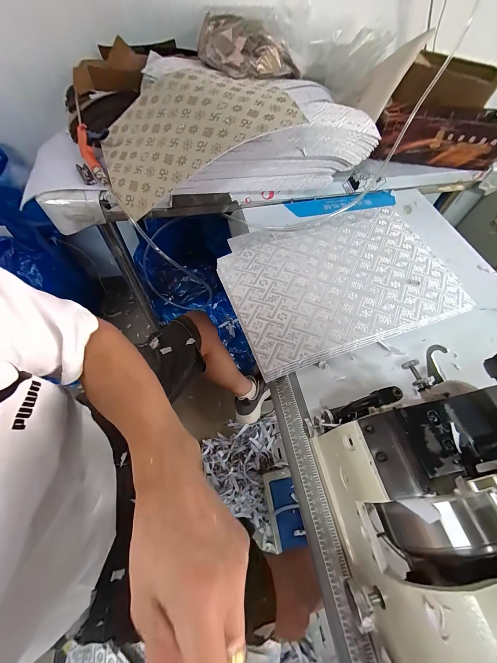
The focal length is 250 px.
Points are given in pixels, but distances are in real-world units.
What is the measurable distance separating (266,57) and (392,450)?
0.787m

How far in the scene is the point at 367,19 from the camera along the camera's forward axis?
754 millimetres

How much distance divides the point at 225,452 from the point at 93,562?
669 mm

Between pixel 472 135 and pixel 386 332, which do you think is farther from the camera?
pixel 472 135

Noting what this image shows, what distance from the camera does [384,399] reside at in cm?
25.9

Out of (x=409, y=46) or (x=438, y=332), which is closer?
(x=438, y=332)

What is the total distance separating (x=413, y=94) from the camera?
636 millimetres

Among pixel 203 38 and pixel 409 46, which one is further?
pixel 409 46

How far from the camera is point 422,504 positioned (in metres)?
0.208

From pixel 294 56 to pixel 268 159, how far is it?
0.317m

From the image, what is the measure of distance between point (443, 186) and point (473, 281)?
346 millimetres

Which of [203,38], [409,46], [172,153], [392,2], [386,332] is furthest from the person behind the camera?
[392,2]

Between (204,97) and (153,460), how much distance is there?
0.620 meters

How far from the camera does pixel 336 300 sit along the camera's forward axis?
1.480 feet

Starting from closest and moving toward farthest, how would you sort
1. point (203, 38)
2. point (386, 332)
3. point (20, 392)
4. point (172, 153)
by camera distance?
point (20, 392), point (386, 332), point (172, 153), point (203, 38)

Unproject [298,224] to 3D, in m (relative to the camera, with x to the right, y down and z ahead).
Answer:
(0.117, -0.248, 0.578)

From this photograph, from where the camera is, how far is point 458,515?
0.646 ft

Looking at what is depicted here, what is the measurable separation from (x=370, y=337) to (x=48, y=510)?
474mm

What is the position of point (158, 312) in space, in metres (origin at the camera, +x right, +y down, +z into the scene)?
(-0.360, -0.076, 0.991)

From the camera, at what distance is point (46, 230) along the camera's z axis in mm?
945

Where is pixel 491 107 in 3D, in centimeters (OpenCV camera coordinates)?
(61.0, -56.3, 62.3)

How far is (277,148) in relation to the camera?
51.4 centimetres

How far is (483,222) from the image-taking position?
4.305 feet
